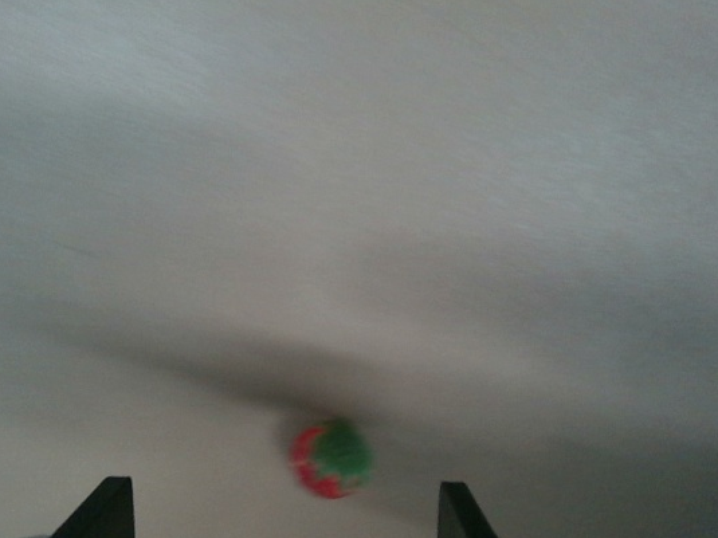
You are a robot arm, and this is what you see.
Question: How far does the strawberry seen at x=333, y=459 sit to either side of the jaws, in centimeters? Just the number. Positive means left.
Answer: -1.6

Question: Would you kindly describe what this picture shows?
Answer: A small red and green object that looks like a strawberry lies on a pale, gently creased surface, with two dark gripper tips at the bottom edge.

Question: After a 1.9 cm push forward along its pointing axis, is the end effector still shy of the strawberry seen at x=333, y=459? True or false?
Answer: True.

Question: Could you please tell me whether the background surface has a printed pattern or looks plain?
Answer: It looks plain, with only soft ridges and shadows across it.

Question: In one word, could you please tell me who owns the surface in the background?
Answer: Unknown

